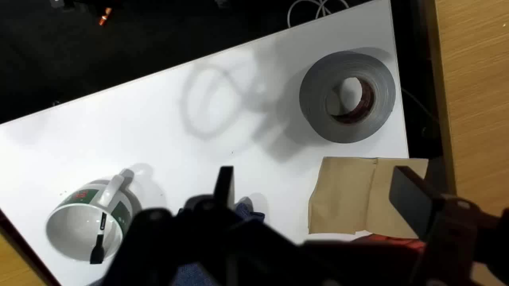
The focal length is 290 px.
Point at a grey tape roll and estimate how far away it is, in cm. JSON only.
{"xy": [347, 131], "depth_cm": 49.7}
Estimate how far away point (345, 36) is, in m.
0.479
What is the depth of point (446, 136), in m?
0.540
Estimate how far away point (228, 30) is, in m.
1.242
